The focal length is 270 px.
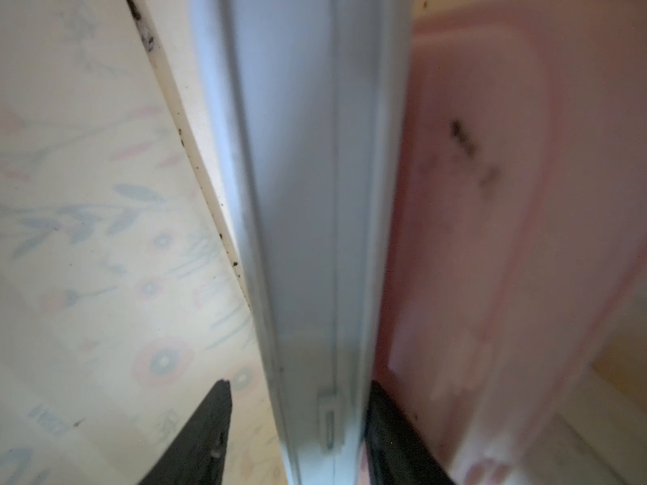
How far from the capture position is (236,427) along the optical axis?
217mm

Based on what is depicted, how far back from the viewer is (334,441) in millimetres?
87

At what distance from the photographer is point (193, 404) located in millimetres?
190

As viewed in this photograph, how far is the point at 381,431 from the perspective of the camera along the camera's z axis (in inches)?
3.01

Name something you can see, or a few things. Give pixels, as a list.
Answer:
- pink case (477,209)
- pale grey-blue pencil case (309,252)

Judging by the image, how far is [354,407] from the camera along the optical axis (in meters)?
0.082

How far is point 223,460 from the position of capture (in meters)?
0.084

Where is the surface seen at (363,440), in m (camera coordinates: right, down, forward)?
(0.012, 0.060, 0.091)

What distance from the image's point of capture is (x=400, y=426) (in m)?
0.074

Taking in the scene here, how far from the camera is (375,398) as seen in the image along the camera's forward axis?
8.5 centimetres
